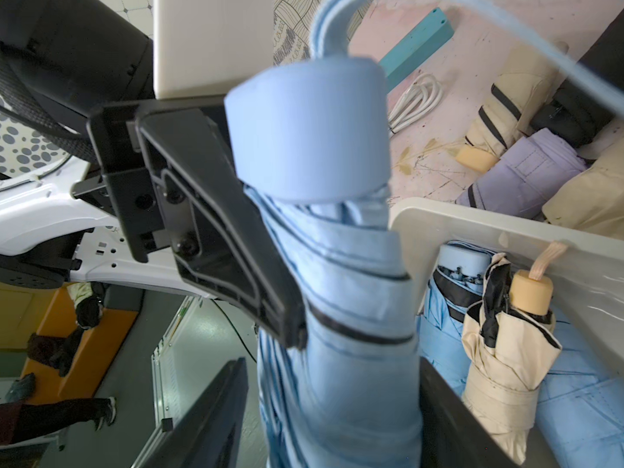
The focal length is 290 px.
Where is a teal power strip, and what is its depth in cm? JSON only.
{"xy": [431, 33], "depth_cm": 48.9}
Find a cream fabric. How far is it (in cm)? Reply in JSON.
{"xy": [529, 74], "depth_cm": 34.0}
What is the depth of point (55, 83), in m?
0.144
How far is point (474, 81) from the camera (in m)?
0.440
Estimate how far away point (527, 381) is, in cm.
23.1
